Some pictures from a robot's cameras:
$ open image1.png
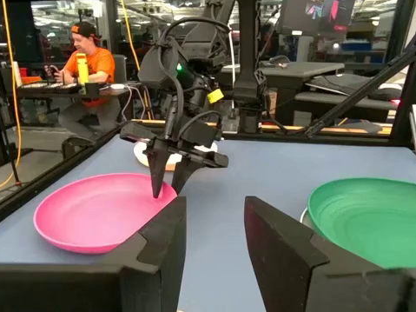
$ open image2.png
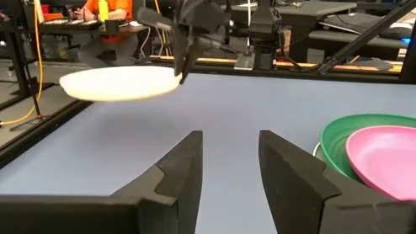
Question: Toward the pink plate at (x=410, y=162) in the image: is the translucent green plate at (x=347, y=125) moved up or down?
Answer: down

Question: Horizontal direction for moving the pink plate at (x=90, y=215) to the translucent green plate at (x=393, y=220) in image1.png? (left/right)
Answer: right

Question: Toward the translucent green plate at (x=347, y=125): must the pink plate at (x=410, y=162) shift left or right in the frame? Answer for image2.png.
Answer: left

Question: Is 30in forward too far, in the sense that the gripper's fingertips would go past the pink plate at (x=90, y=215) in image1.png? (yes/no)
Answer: yes

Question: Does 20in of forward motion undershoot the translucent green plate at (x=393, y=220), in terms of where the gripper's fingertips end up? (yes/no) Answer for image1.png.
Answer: no

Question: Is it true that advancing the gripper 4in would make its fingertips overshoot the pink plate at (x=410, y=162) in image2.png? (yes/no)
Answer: no

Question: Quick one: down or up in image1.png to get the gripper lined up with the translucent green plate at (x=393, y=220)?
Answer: down

